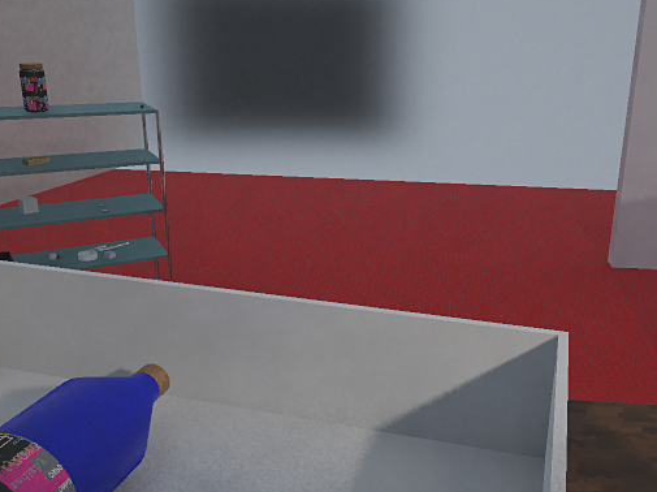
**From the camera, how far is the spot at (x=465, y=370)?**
56.4 centimetres

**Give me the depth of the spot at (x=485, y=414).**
57.0 centimetres

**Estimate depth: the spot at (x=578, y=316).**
271.1 centimetres

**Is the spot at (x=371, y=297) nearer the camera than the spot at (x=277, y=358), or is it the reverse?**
The spot at (x=277, y=358)

